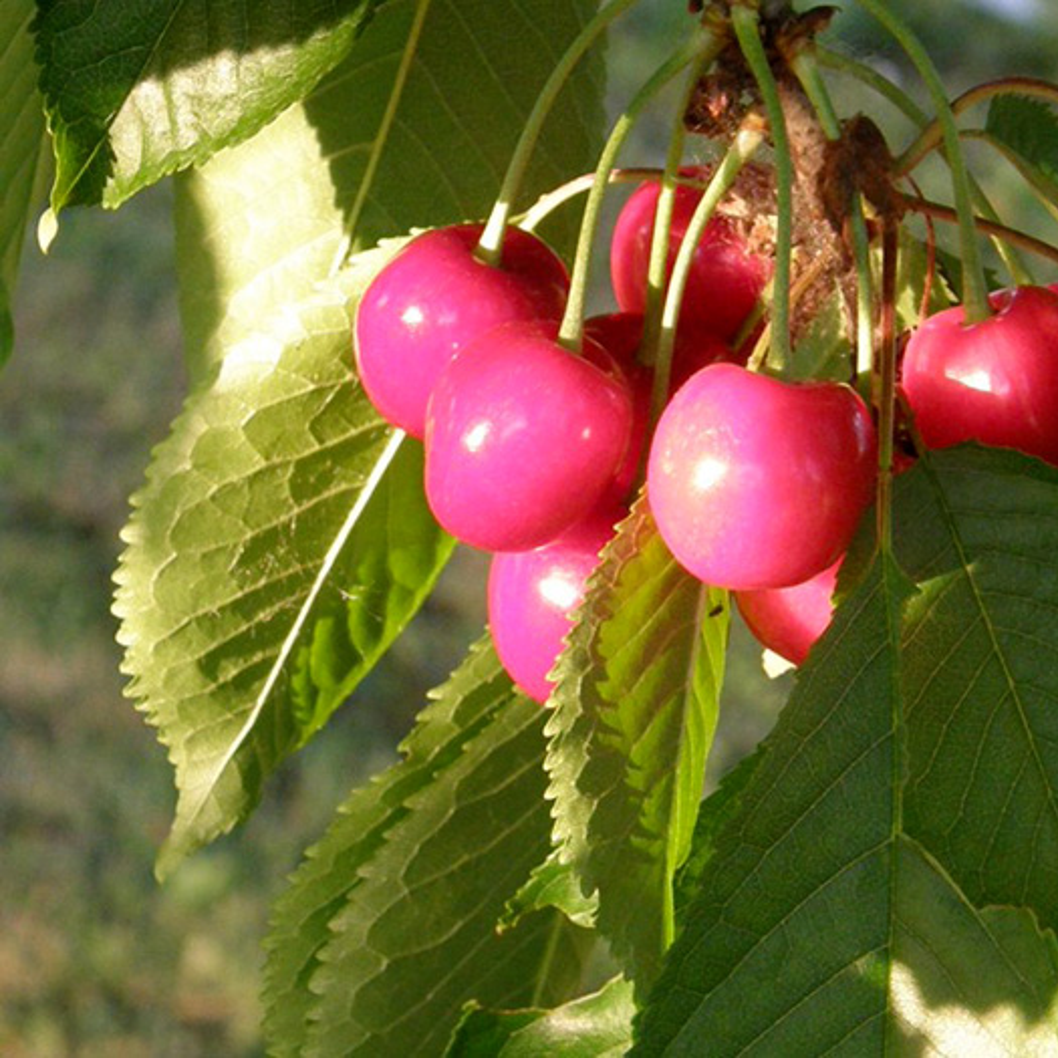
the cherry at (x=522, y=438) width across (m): 0.02
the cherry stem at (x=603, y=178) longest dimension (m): 0.03
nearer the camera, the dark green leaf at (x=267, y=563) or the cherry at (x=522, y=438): cherry
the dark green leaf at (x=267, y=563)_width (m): 0.03
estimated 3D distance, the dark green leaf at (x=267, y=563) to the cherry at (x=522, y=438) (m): 0.06
